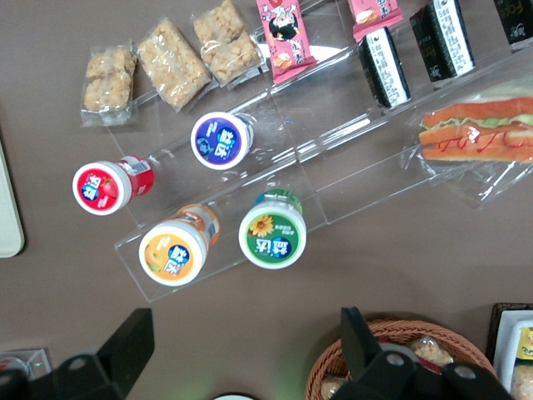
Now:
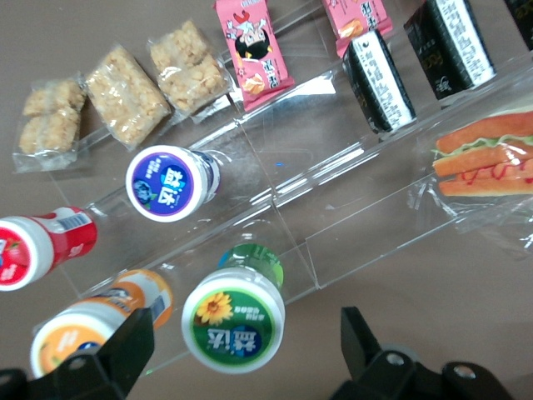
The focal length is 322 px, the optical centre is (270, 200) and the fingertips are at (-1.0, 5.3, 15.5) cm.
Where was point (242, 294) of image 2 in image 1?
[280, 217]
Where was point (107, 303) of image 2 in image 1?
[184, 222]
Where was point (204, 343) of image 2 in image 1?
[253, 248]
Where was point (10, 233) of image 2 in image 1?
[104, 173]
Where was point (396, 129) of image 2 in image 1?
[395, 106]
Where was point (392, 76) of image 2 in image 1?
[395, 64]
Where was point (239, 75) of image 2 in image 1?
[271, 52]
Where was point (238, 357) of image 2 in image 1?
[275, 258]
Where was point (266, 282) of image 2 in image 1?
[296, 211]
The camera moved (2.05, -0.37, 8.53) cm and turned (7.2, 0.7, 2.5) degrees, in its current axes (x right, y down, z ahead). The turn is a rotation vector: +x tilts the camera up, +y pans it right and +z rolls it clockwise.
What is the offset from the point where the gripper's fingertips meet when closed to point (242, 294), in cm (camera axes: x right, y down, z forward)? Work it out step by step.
Match in image 1: (280, 217)
Lens distortion: small
With the camera's turn undone = (280, 217) rotated by (-7.2, -0.7, -2.5) degrees = (278, 258)
Shift in x = 278 − 242 = 36 px
Pixels from centre = 278 − 270 = 8 px
Depth = (focal length × move right − pixels from centre × move ahead) / shift = (322 × 2.05 − 8 × 8.53) / 36 = (660.1 − 68.24) / 36 = 591.86 / 36 = 16.4 cm
Right of the camera = (x − centre x) × depth / focal length = (242 − 270) × 16.4 / 322 = -1.4 cm
Down from the camera = (y − centre y) × depth / focal length = (294 − 200) × 16.4 / 322 = 4.8 cm
Offset = (right, down, depth) − fingertips = (-1.4, 4.8, 16.4) − (-1.0, 5.3, 15.5) = (-0.4, -0.5, 0.9) cm
Between the fingers? maybe
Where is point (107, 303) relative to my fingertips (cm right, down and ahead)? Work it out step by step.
Match in image 1: (184, 222)
Lens distortion: small
With the camera's turn undone = (184, 222) rotated by (-7.2, -0.7, -2.5) degrees = (180, 267)
Shift in x = 180 − 107 = 73 px
Pixels from centre = 180 − 270 = -90 px
Depth = (focal length × move right − pixels from centre × move ahead) / shift = (322 × 2.05 − (-90) × 8.53) / 73 = (660.1 − (-767.7)) / 73 = 1427.8 / 73 = 19.6 cm
Right of the camera ≈ -10.0 cm
Down from the camera ≈ 6.4 cm
Offset = (right, down, depth) − fingertips = (-10.0, 6.4, 19.6) − (-1.0, 5.3, 15.5) = (-9.0, 1.1, 4.1) cm
Between the fingers? no
